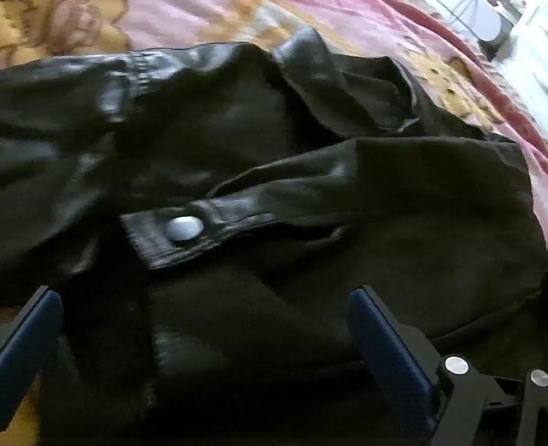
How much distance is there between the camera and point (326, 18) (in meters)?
0.43

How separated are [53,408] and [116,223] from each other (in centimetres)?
9.4

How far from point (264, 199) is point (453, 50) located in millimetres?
598

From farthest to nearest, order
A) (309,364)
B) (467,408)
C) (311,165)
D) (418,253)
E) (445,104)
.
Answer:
(445,104)
(418,253)
(311,165)
(309,364)
(467,408)

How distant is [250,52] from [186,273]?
201 millimetres

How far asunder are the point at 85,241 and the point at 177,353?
0.07 metres

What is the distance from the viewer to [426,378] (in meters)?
0.07

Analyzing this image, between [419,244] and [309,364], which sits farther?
[419,244]

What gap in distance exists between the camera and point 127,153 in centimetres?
17.5

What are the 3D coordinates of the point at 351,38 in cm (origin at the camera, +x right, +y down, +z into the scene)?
(11.4, -24.1, 41.9)

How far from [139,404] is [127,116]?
0.491 feet

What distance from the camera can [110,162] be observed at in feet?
0.54

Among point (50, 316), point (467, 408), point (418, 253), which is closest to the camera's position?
point (467, 408)

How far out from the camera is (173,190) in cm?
18.6

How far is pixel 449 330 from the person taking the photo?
21.3 centimetres

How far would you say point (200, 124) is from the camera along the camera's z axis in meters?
0.21

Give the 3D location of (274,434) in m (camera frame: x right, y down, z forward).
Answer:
(0.005, 0.099, 0.144)

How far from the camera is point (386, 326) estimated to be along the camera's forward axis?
3.76 inches

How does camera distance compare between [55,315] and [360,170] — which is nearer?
[55,315]

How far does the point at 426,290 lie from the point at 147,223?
0.19 meters

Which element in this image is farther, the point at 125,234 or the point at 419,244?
the point at 419,244

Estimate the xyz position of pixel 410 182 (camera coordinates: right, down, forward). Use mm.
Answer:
(103, -28, 249)

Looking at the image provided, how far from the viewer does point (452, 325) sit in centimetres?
21.5
